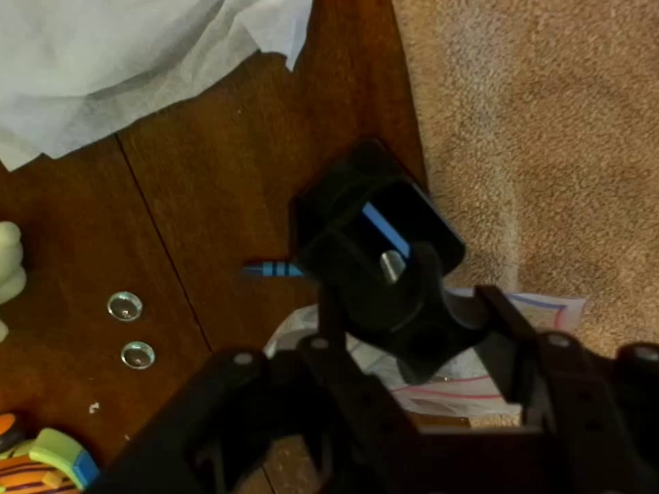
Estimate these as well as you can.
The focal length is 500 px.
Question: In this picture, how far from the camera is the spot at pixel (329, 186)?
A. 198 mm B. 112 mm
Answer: A. 198 mm

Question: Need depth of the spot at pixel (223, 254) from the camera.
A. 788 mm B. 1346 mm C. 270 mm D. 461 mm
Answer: C. 270 mm

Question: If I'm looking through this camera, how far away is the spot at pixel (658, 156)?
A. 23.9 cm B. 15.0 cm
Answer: A. 23.9 cm

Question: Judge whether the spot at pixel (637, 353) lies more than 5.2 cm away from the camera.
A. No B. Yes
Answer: B. Yes

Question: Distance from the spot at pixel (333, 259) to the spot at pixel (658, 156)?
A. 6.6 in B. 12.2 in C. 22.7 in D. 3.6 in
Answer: A. 6.6 in

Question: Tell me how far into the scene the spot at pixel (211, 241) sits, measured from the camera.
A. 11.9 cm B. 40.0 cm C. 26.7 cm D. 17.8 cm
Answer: C. 26.7 cm

